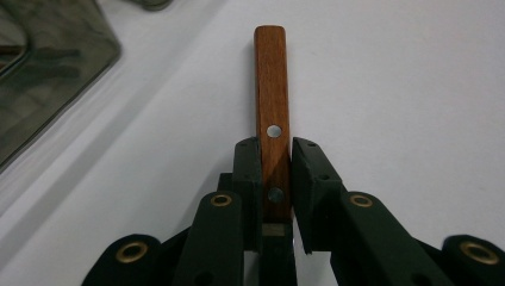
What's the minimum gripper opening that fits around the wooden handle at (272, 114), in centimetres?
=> ~1.2 centimetres
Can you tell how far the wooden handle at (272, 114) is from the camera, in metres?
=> ~0.099 metres
